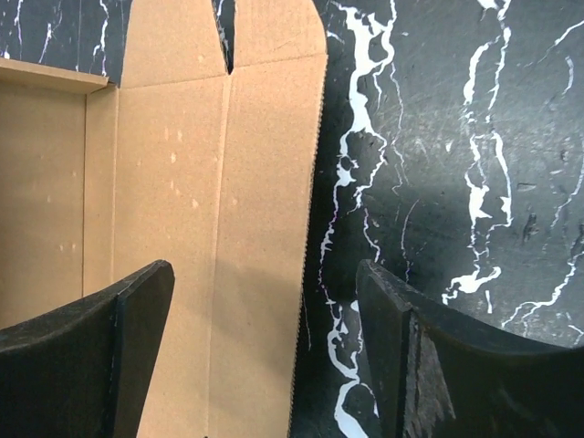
| forward distance from fingertips along the gripper's axis to the cardboard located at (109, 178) | 10.3 cm |
| the cardboard horizontal side vs hand | left |
